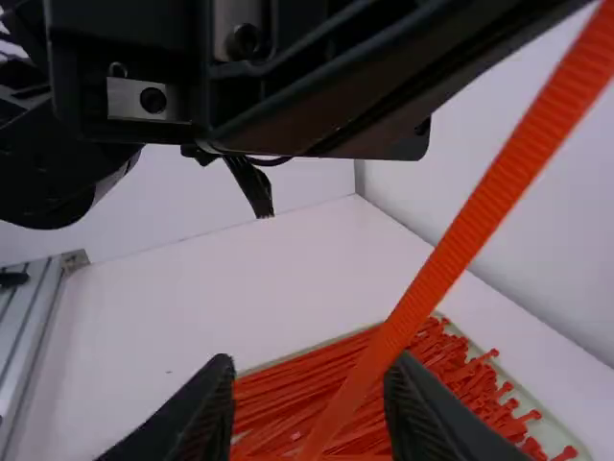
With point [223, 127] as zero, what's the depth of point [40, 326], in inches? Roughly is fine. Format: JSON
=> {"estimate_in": 19}
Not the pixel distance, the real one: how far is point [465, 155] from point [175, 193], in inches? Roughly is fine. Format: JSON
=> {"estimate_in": 22}
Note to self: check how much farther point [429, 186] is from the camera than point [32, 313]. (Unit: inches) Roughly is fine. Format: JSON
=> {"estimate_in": 5}
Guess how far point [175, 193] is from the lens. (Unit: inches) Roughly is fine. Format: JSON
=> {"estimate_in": 30}
